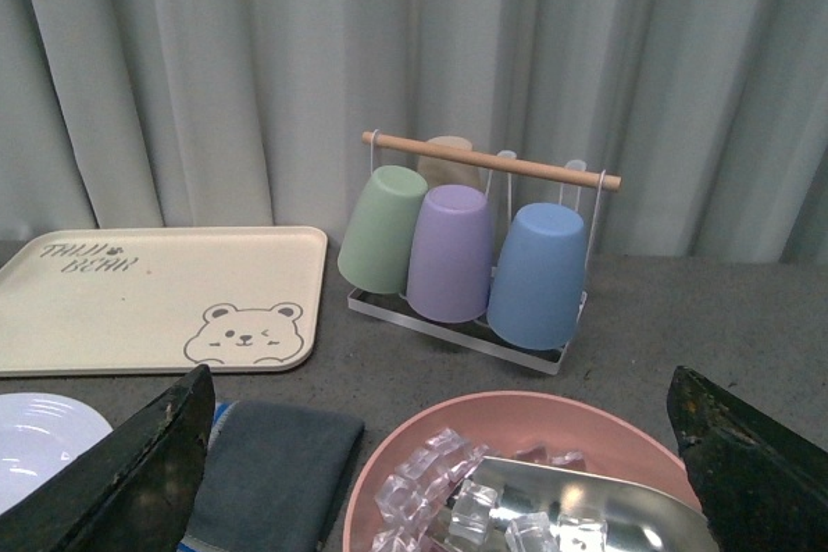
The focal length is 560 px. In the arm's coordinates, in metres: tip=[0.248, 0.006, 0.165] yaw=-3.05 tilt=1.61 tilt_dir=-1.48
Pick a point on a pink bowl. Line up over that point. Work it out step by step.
Pink bowl: pixel (403, 458)
Going straight down, the gripper lands: below the image
Error right in the image: about -0.004 m
Error up in the image: about 0.157 m
Image right, in the arm's axes = (cos(yaw), sin(yaw)) = (cos(-3.05), sin(-3.05)) = (-0.996, -0.091)
Image up, in the arm's axes = (-sin(yaw), cos(yaw)) = (0.091, -0.996)
Move = error right * image right + error up * image up = -0.004 * (-0.996, -0.091) + 0.157 * (0.091, -0.996) = (0.018, -0.156) m
Target = tip + move = (0.248, 0.006) + (0.018, -0.156) = (0.266, -0.150) m
Distance to move = sqrt(0.018^2 + (-0.156)^2) = 0.157 m
Already lined up (within 0.02 m)? 0.157 >= 0.02, so no
